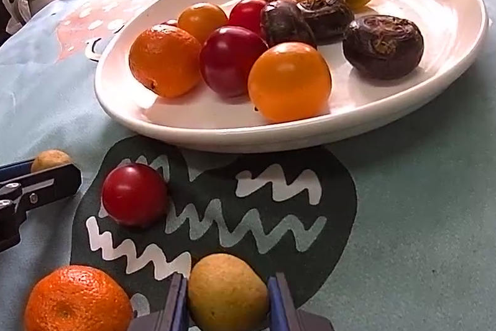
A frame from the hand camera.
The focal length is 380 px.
relative to the camera, is the yellow-green fruit @ x=227, y=295 farther or closer than the red tomato @ x=134, y=191? closer
Someone wants to drag the yellow-green fruit @ x=227, y=295 to the red tomato @ x=134, y=191. Do they drag it right or left in the picture? left
Along the horizontal axis of the image, is the yellow-green fruit @ x=227, y=295 left or right of the small orange @ x=79, y=315? right
